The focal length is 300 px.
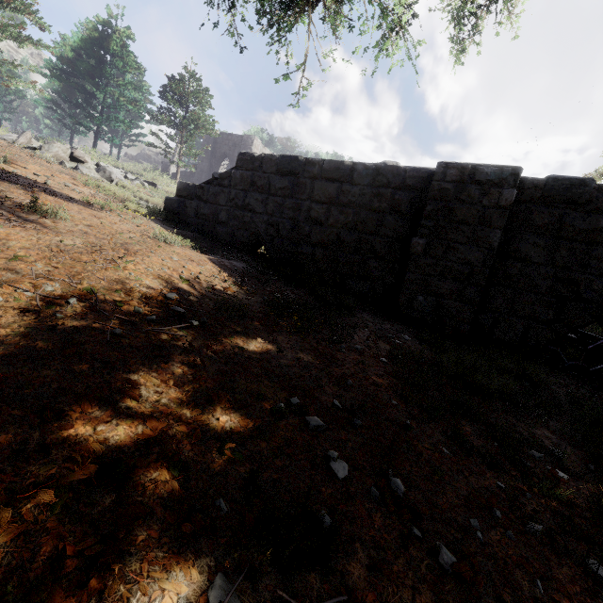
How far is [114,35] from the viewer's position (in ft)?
76.2

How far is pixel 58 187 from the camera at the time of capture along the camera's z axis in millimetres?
5891

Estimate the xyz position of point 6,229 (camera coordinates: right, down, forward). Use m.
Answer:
(-2.90, -0.71, 2.96)

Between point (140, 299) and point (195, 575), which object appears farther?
point (140, 299)

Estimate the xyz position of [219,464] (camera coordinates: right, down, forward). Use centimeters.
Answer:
(-42, 82, 152)

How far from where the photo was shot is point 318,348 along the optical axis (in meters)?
3.39

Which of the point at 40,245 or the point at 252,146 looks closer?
the point at 40,245

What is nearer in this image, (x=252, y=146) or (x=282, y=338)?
(x=282, y=338)

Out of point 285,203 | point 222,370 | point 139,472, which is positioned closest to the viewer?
point 139,472

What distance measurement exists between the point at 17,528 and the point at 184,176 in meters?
36.3

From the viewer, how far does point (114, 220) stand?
16.6ft

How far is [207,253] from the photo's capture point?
20.4 ft

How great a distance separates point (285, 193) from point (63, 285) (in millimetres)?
5440

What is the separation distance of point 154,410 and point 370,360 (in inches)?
95.7

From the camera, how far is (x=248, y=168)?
7.40 m

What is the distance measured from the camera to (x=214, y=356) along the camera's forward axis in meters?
2.45

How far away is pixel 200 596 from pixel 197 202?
8371 millimetres

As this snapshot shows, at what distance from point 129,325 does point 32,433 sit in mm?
1104

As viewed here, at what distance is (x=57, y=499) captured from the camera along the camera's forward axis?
104 centimetres

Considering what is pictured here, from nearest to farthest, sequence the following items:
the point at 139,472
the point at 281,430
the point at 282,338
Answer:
the point at 139,472 → the point at 281,430 → the point at 282,338

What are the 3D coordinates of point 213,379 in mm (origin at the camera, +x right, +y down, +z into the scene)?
(-632, 557, 2162)

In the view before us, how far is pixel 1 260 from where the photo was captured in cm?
239

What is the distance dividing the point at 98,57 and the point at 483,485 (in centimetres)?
3341
